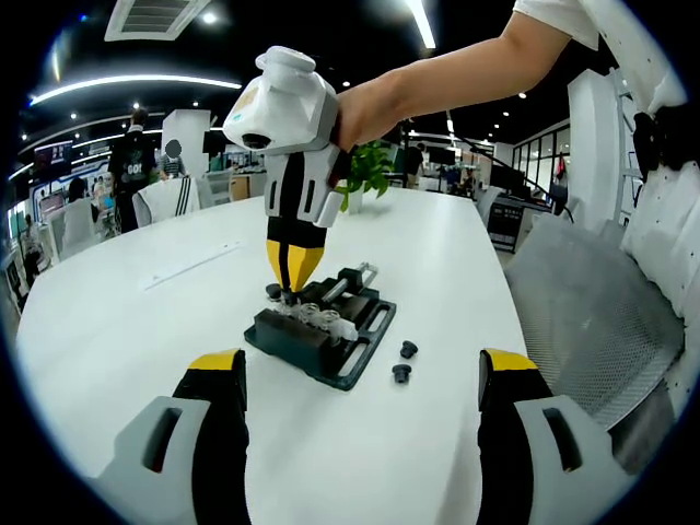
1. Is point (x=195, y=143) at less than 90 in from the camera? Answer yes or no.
No
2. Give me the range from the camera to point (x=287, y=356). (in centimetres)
20.3
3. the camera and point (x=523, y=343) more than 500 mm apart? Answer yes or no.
No
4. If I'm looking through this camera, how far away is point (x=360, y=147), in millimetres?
748
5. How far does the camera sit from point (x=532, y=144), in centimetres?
440.5
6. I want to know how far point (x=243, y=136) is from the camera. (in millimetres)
140
